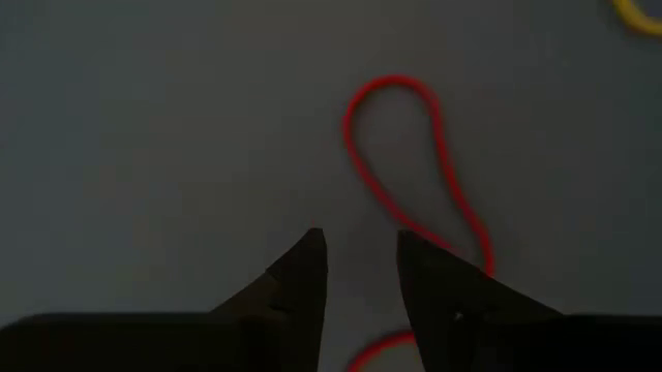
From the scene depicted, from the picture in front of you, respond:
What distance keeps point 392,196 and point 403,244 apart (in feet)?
0.07

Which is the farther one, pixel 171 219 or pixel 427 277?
pixel 171 219

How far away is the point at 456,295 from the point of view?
0.07 metres

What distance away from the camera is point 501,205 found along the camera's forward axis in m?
0.11

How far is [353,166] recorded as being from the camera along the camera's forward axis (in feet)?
0.38

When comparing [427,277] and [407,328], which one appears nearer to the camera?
[427,277]

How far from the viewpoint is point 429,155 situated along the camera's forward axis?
0.366 ft

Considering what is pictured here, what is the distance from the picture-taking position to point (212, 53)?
113 mm

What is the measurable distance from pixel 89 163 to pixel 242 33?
74 mm

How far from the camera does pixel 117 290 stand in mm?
129

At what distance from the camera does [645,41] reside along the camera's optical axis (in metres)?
0.10

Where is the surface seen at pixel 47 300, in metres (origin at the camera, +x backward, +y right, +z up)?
(-0.132, -0.114, -0.044)

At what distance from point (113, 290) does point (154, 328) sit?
4.65 inches

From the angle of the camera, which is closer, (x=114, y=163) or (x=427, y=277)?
(x=427, y=277)

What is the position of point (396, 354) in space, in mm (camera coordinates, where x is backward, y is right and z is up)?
(-122, 23, -61)

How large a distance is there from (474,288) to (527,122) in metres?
0.07

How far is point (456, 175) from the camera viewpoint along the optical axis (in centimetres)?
11.2
